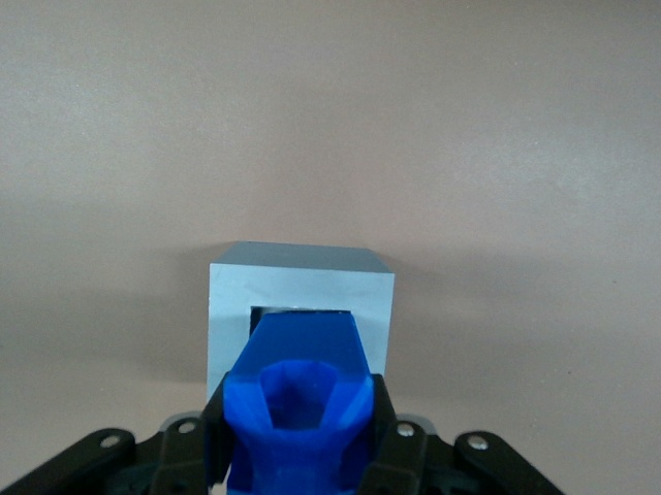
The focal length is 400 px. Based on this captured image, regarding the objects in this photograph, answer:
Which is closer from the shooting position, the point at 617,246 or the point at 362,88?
the point at 362,88

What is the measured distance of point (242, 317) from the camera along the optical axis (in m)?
0.195

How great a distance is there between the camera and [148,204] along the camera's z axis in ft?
0.849

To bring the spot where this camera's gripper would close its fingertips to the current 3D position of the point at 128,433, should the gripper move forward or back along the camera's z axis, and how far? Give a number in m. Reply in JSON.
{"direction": "back", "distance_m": 0.051}

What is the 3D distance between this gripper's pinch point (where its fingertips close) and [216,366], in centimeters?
6.6

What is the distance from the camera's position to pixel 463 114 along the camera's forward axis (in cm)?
26.7

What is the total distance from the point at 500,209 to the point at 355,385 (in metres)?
0.201

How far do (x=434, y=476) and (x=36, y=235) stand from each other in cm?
27.8

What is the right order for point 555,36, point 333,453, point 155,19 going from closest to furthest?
point 333,453, point 155,19, point 555,36

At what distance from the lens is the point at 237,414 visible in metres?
0.119

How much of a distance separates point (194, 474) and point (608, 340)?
324 millimetres

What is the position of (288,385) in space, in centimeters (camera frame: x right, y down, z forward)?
(-1.6, 4.8, 14.0)

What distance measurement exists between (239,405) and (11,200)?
9.20 inches

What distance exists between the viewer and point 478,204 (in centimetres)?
27.7

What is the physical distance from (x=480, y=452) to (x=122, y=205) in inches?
9.84

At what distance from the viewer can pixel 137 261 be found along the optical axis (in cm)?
26.4

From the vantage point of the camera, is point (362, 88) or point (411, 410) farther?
point (411, 410)

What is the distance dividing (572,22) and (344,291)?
242mm

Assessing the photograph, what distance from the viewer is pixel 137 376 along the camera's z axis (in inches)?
10.87

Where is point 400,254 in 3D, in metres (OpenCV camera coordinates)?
(0.045, 0.004, 0.278)

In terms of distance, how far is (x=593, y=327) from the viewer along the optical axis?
0.300 meters

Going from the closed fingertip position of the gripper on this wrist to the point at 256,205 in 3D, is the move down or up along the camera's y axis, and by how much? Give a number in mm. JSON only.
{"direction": "up", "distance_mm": 82}

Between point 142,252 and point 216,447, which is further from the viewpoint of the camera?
point 142,252

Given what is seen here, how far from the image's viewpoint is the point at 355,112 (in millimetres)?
261

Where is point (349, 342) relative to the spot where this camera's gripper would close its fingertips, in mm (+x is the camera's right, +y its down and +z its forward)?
(16, -15, 6)

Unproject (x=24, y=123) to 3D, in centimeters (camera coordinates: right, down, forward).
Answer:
(-19.3, -7.8, 24.5)

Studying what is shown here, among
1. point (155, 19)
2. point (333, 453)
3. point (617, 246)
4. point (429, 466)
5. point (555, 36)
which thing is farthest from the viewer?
point (617, 246)
